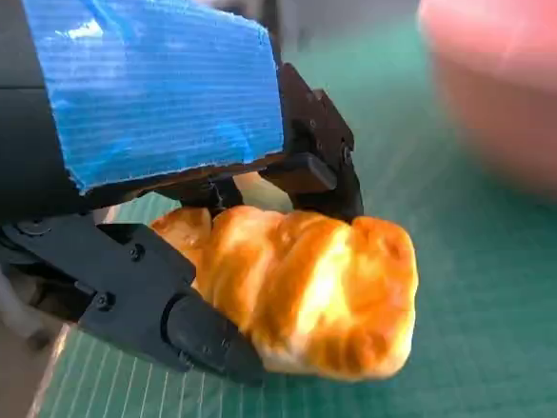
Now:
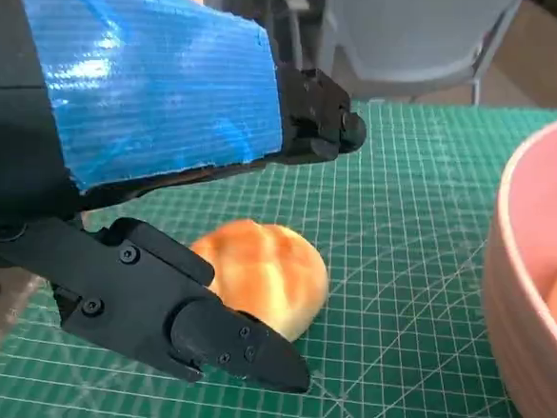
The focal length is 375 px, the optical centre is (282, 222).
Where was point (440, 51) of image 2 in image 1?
[392, 10]
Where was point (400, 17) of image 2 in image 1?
out of view
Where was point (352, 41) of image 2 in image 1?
[312, 21]
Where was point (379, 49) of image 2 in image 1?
[338, 22]
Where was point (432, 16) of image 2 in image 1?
out of view
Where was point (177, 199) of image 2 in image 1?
hidden
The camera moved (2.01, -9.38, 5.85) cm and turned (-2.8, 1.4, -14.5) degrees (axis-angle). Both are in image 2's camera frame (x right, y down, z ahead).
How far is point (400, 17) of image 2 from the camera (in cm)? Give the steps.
Match in image 1: out of view, so can't triangulate
Depth by eye ≈ 69.3 cm
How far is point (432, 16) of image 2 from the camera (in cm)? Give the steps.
Match in image 1: out of view, so can't triangulate
Depth by eye ≈ 69.3 cm
